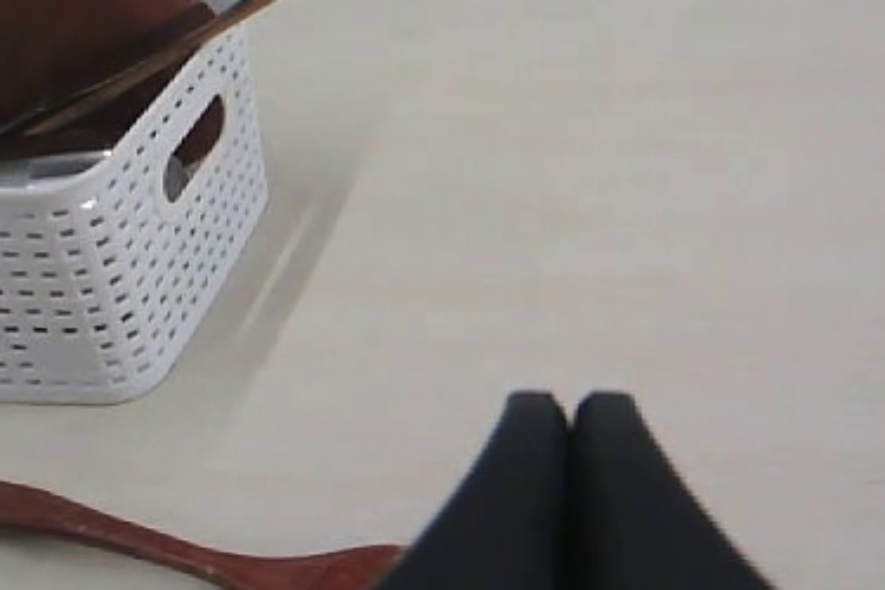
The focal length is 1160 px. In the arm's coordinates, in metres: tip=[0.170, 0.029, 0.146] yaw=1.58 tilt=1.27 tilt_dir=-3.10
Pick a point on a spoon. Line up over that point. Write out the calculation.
Spoon: pixel (95, 527)
Where the gripper would land: below the picture
Gap right in the picture ≈ -0.143 m
Gap up in the picture ≈ 0.133 m
Picture right, in the arm's axes = (cos(yaw), sin(yaw)) = (cos(1.58), sin(1.58)) = (-0.009, 1.000)
Picture up, in the arm's axes = (-sin(yaw), cos(yaw)) = (-1.000, -0.009)
Move = gap right * picture right + gap up * picture up = -0.143 * (-0.009, 1.000) + 0.133 * (-1.000, -0.009) = (-0.132, -0.144) m
New position = tip + move = (0.170, 0.029) + (-0.132, -0.144) = (0.038, -0.115) m
Length of the move = sqrt((-0.132)^2 + (-0.144)^2) = 0.195 m
Lined up to begin with (within 0.02 m)? 0.195 >= 0.02, so no
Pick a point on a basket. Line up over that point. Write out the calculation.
Basket: pixel (1, 279)
Where the gripper would land: below the picture
Gap right in the picture ≈ -0.174 m
Gap up in the picture ≈ 0.191 m
Picture right, in the arm's axes = (cos(yaw), sin(yaw)) = (cos(1.58), sin(1.58)) = (-0.009, 1.000)
Picture up, in the arm's axes = (-sin(yaw), cos(yaw)) = (-1.000, -0.009)
Move = gap right * picture right + gap up * picture up = -0.174 * (-0.009, 1.000) + 0.191 * (-1.000, -0.009) = (-0.189, -0.176) m
New position = tip + move = (0.170, 0.029) + (-0.189, -0.176) = (-0.019, -0.147) m
Length of the move = sqrt((-0.189)^2 + (-0.176)^2) = 0.258 m
Lined up to begin with (within 0.02 m)? 0.258 >= 0.02, so no
